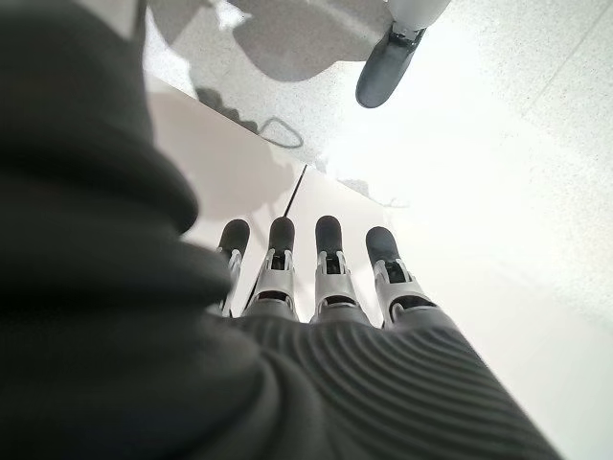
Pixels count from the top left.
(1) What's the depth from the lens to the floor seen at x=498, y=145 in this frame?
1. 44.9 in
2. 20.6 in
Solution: 2
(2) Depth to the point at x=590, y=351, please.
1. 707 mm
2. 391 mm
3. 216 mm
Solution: 2
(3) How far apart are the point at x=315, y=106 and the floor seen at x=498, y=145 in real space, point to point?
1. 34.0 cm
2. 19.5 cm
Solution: 1
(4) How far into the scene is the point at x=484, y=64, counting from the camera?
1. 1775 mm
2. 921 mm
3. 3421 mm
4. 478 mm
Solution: 4
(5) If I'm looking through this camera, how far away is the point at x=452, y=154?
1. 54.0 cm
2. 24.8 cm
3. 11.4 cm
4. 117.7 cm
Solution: 1
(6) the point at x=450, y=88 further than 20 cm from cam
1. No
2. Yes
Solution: 2
